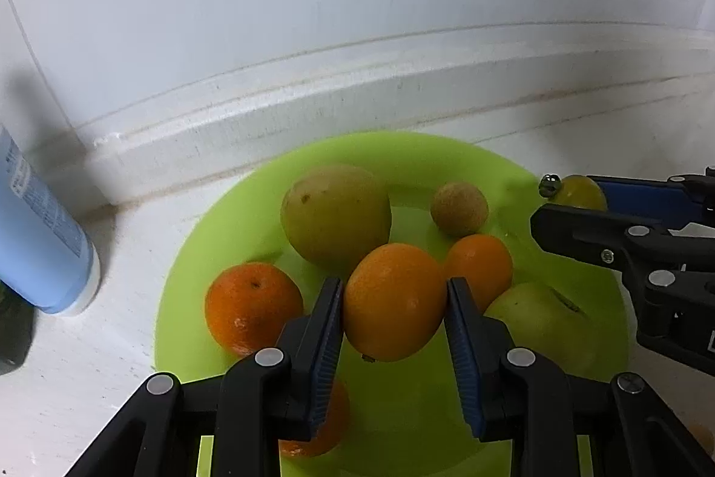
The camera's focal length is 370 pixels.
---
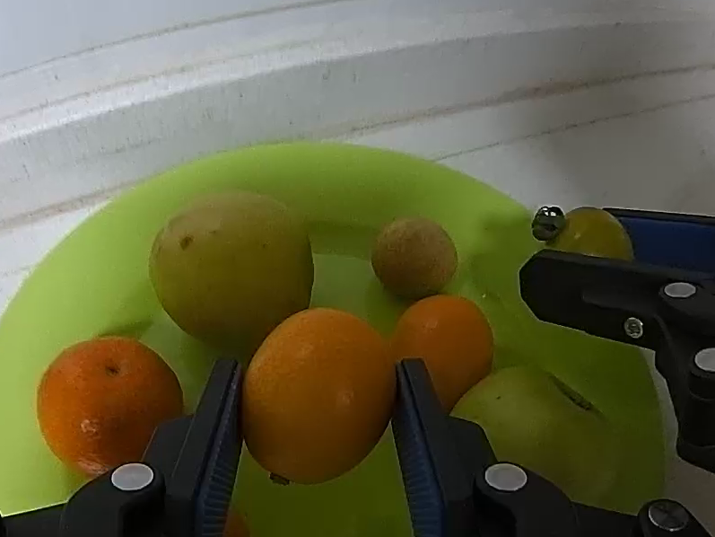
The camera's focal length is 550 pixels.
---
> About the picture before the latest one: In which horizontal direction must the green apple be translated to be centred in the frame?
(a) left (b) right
(a)
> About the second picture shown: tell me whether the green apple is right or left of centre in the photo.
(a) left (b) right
(b)
